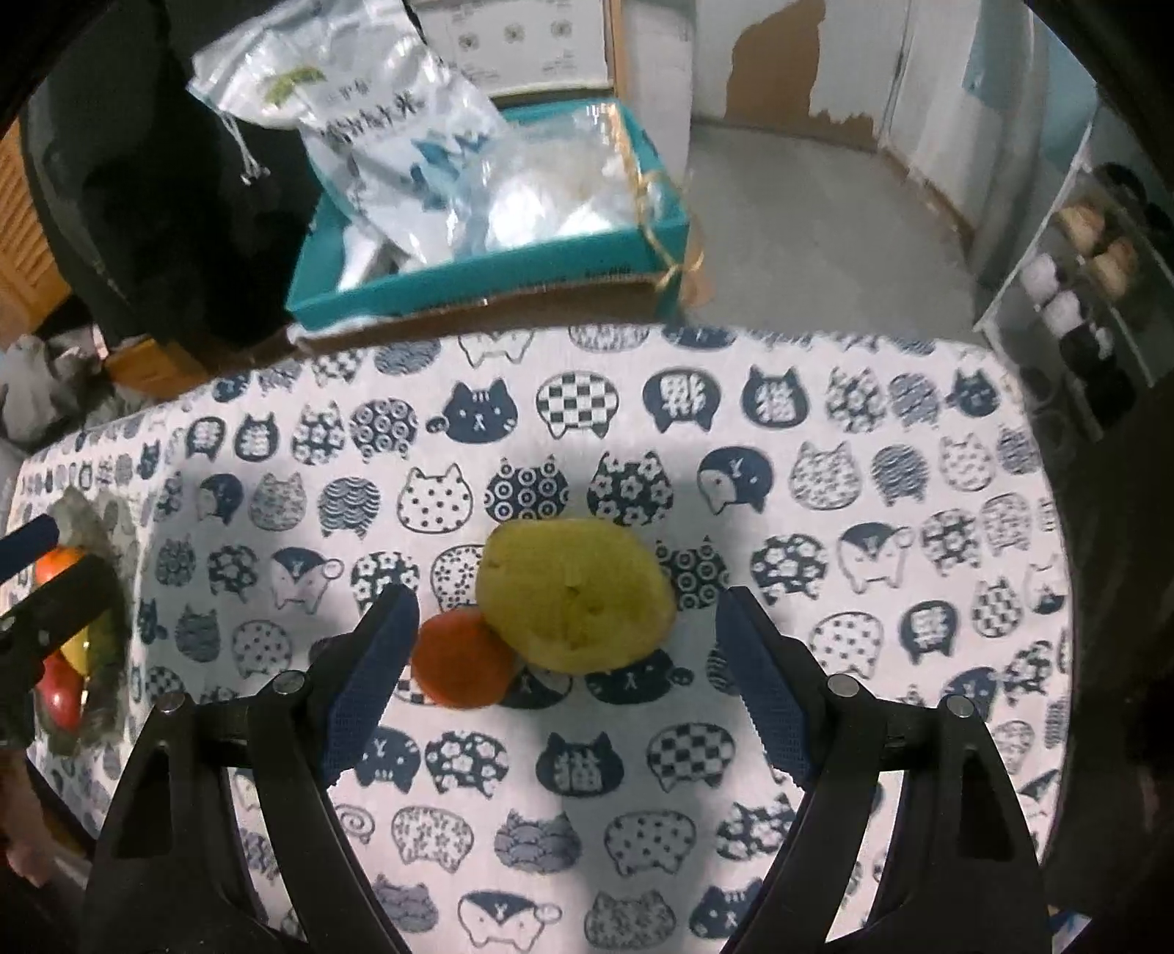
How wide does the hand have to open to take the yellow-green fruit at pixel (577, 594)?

The span of the yellow-green fruit at pixel (577, 594) from edge to edge is 2.9 inches.

